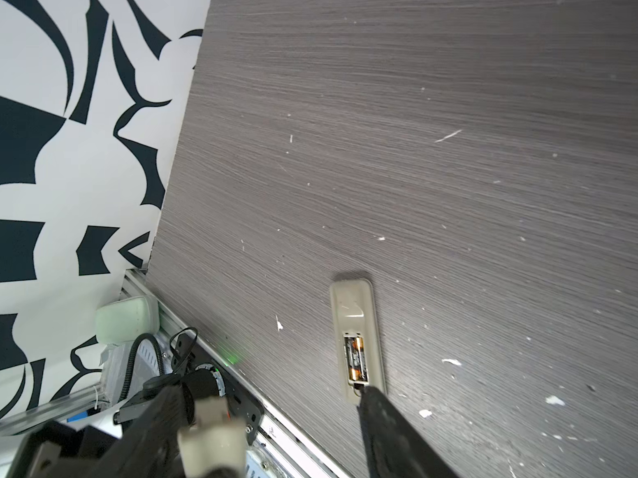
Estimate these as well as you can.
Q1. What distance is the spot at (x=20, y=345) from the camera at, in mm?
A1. I'd say 412 mm.

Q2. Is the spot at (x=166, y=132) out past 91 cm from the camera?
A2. no

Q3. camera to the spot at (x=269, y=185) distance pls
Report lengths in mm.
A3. The camera is 401 mm from the spot at (x=269, y=185).

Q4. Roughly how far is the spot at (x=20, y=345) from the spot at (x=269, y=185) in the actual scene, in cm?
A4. Looks like 53.1 cm.

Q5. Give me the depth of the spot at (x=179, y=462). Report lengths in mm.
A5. 96 mm from the camera.

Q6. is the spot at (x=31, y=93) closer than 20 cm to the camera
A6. no

